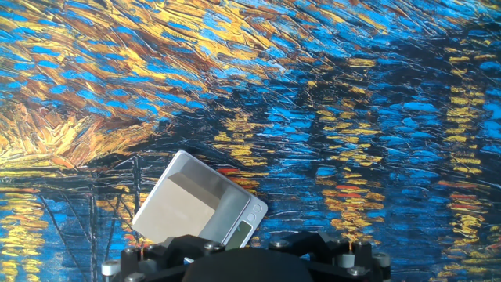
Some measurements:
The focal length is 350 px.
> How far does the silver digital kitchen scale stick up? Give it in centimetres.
7.6 cm
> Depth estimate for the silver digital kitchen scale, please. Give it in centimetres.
34.6 cm
